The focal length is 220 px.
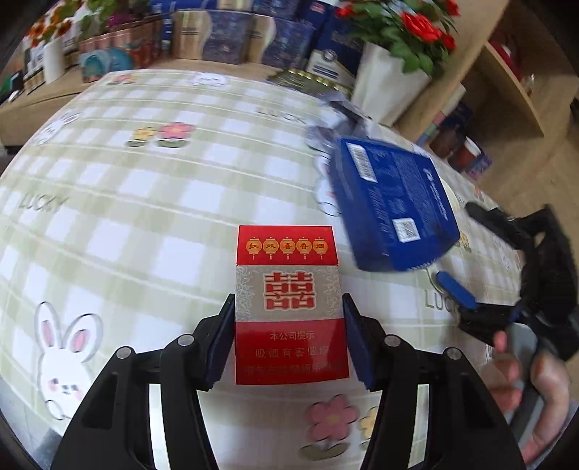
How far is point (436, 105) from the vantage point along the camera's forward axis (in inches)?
14.05

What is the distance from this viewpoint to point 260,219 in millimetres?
186

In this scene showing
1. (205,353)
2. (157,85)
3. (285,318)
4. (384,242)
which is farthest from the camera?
(157,85)

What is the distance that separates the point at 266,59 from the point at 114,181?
58.4 centimetres

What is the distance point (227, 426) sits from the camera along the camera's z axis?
0.100 m

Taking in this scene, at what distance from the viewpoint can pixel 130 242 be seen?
0.140 meters

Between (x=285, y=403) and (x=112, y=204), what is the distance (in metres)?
0.208

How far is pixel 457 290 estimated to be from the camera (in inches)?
7.05

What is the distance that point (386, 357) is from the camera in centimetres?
6.7

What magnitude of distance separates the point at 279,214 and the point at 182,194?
87 millimetres

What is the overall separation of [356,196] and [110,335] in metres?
0.219

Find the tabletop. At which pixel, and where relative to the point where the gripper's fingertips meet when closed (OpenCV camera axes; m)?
(145, 203), offset (-0.121, -0.067, 0.030)

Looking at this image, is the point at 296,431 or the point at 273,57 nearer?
the point at 296,431

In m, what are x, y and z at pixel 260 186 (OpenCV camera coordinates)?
(-0.026, -0.051, 0.206)

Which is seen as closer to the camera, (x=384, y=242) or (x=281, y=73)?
(x=384, y=242)

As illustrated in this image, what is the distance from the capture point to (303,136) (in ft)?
0.906

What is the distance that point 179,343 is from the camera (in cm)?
6.8

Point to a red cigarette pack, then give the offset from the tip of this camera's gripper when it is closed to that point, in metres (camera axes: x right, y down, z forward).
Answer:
[288, 311], offset (0.000, -0.002, -0.031)

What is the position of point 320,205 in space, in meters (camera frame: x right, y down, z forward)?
(0.032, -0.035, 0.216)
